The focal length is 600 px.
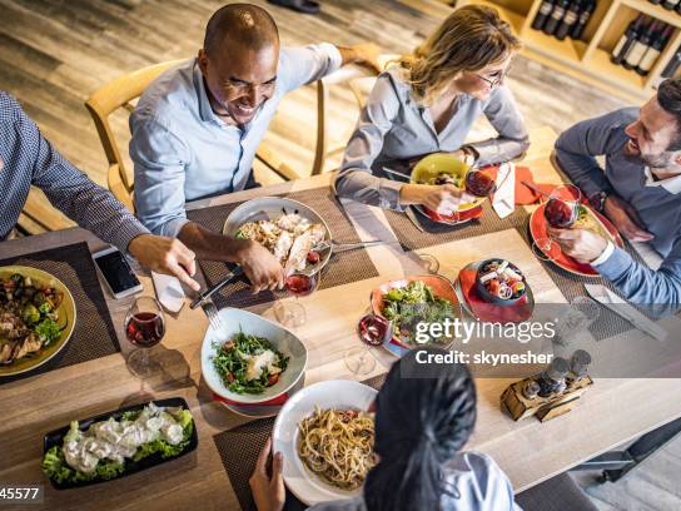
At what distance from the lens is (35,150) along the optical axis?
1.71 metres

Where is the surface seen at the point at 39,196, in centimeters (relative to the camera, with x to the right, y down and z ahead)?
(-154, -30, 303)

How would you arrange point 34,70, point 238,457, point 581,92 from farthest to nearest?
point 581,92, point 34,70, point 238,457

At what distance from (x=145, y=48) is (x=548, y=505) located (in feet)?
11.2

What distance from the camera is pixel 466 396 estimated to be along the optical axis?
40.8 inches

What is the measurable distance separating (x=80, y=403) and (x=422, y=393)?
890 mm

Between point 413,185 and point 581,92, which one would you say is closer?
point 413,185

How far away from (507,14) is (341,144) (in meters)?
2.13

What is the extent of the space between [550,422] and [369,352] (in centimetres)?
51

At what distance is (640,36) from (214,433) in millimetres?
3996

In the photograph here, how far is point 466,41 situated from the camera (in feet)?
6.38

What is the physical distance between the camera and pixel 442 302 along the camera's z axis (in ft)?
5.72

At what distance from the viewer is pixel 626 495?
2551 mm

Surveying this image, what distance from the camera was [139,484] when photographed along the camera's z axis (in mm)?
1352

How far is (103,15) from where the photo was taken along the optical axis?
391cm

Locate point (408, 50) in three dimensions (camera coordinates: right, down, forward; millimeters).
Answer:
(472, -1416, 4144)

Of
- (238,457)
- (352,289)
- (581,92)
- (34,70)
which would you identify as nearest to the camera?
(238,457)

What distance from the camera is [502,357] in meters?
1.71

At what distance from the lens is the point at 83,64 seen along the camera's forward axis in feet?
11.9

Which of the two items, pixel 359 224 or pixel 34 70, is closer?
pixel 359 224

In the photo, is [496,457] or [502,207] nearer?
[496,457]

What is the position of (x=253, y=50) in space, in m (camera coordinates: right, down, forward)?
(-0.23, -0.55, 1.60)

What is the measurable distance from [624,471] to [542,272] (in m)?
1.13
